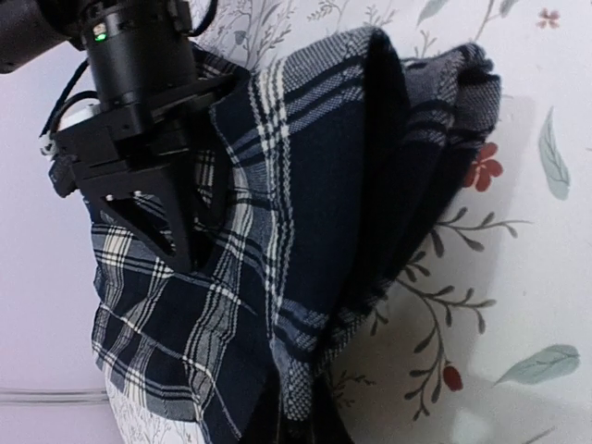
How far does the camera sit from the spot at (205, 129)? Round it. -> 15 cm or so.
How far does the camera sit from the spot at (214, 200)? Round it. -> 19 cm or so.
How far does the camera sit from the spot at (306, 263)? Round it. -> 9 cm or so.
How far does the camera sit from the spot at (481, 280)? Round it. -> 10 cm or so.
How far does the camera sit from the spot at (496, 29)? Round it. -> 9 cm or so.
